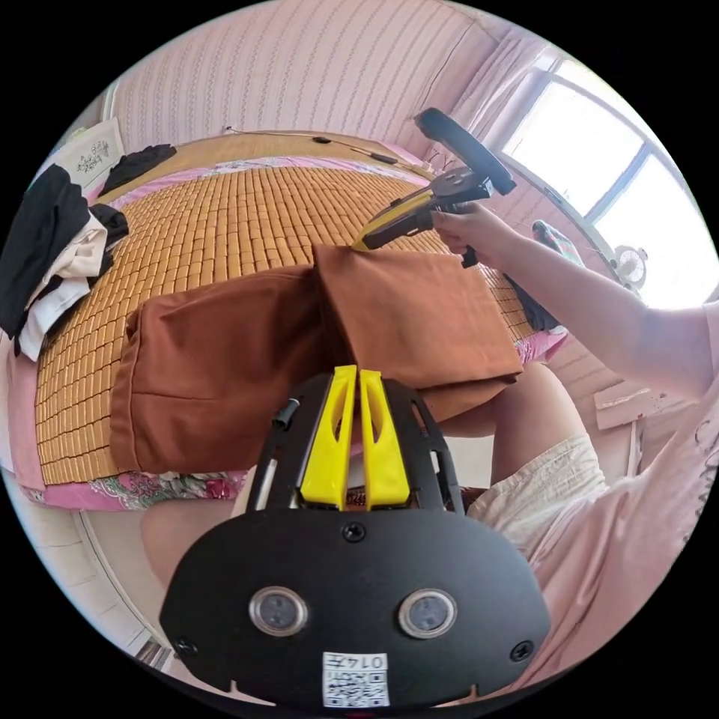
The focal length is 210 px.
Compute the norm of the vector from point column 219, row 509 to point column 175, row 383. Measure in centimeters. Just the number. 16.0
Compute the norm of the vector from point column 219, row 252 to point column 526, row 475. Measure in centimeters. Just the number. 60.3
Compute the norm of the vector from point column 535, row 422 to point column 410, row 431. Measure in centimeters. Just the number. 36.0
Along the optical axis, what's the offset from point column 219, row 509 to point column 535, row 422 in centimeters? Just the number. 10.6
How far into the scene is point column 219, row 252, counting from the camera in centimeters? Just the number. 28.5
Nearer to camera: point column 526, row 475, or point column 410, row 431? point column 410, row 431
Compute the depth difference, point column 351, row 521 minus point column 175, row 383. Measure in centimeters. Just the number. -10.5
